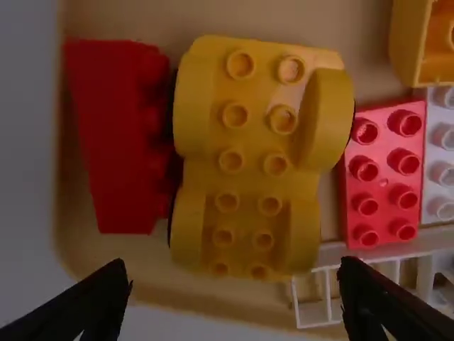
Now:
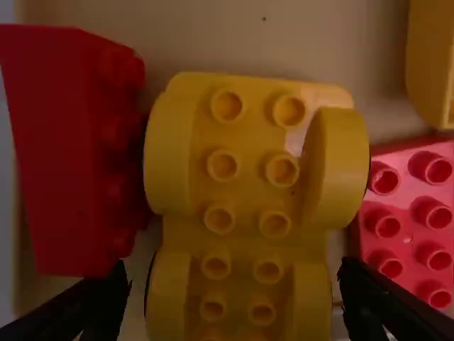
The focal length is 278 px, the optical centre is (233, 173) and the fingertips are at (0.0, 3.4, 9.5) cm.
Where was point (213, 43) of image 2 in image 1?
[229, 12]
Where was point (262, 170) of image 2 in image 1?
[267, 120]
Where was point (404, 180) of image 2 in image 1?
[383, 132]
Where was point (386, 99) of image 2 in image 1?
[372, 65]
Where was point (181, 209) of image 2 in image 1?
[201, 153]
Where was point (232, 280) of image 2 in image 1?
[240, 213]
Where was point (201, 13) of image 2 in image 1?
out of view
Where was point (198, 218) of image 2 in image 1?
[214, 160]
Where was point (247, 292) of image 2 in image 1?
[252, 223]
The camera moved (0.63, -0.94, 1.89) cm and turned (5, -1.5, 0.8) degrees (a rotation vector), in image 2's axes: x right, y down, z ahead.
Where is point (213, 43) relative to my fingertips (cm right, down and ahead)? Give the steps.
Same point in image 1: (229, 12)
Lens distortion: small
Without the rotation = (229, 12) rotated by (-5, 1.5, -0.8) degrees = (234, 43)
Disparity in x = 234 - 213 = 21 px
Pixels from centre = 234 - 233 = 1 px
Depth = (focal length * move right - pixels from centre * move ahead) / disparity = (278 * 0.63 - 1 * 1.89) / 21 = (175.14 - 1.89) / 21 = 173.25 / 21 = 8.2 cm
Right of the camera = (x - centre x) * depth / focal length = (213 - 233) * 8.2 / 278 = -0.6 cm
Down from the camera = (y - centre y) * depth / focal length = (43 - 173) * 8.2 / 278 = -3.8 cm
From the fingertips = (right, down, depth) - fingertips = (-0.6, -3.8, 8.2) - (0.0, 3.4, 9.5) = (-0.6, -7.2, -1.3) cm
Between the fingers? no
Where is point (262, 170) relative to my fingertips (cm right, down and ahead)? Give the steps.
Same point in image 1: (267, 120)
Lens distortion: small
Without the rotation = (267, 120) rotated by (-5, 1.5, -0.8) degrees = (273, 144)
Disparity in y = 144 - 170 = -26 px
Pixels from centre = 144 - 173 = -29 px
Depth = (focal length * move down - pixels from centre * move ahead) / disparity = (278 * (-0.94) - (-29) * 1.89) / (-26) = (-261.32 - (-54.81)) / (-26) = -206.51 / (-26) = 7.9 cm
Right of the camera = (x - centre x) * depth / focal length = (262 - 233) * 7.9 / 278 = 0.8 cm
Down from the camera = (y - centre y) * depth / focal length = (170 - 173) * 7.9 / 278 = -0.1 cm
From the fingertips = (right, down, depth) - fingertips = (0.8, -0.1, 7.9) - (0.0, 3.4, 9.5) = (0.8, -3.5, -1.6) cm
Between the fingers? no
